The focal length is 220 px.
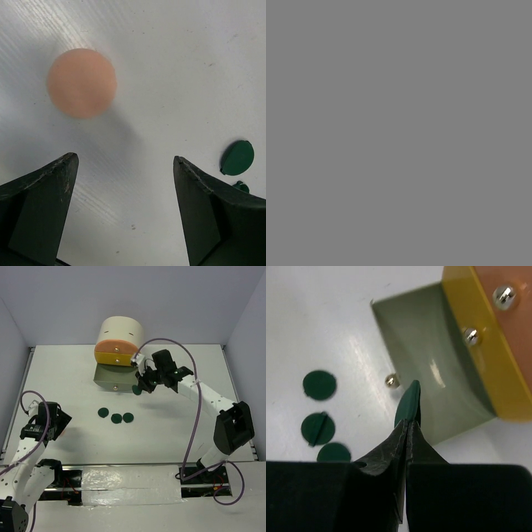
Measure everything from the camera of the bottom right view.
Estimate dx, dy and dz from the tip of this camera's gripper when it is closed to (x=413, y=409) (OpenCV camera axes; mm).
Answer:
(3, -11, 2)

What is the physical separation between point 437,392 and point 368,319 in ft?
0.602

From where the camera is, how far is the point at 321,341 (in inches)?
15.39

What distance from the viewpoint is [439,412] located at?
33.5 cm

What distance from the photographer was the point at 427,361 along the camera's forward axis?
1.186 ft

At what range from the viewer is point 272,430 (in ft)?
1.207

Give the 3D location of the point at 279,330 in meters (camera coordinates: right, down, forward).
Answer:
(-0.207, -0.120, 0.394)

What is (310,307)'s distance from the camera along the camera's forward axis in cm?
40.1

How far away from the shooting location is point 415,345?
36.1 centimetres

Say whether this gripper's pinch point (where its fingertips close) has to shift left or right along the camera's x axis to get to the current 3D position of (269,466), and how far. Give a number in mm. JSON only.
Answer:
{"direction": "left", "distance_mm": 27}

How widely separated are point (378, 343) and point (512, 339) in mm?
243

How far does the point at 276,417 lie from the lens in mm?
371

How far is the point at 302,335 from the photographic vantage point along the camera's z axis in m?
0.393

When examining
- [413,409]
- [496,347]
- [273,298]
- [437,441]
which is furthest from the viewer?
[273,298]

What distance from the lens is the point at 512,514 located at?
28mm

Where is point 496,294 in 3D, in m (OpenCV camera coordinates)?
(0.084, -0.090, 0.178)

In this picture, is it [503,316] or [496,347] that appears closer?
[503,316]

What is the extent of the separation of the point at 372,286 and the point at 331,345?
0.136 meters

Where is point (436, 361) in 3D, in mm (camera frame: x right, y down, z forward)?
(64, -64, 361)

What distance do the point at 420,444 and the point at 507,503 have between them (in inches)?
2.75

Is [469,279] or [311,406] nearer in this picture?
[469,279]

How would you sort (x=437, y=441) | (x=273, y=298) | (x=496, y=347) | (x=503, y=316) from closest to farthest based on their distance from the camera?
(x=503, y=316), (x=496, y=347), (x=437, y=441), (x=273, y=298)

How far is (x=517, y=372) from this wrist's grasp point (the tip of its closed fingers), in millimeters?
131

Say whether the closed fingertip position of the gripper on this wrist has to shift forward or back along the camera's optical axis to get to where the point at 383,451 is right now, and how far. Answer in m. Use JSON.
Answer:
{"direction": "back", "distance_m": 0.058}

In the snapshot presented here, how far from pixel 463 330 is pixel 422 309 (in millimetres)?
87

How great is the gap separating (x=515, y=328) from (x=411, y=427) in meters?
0.143
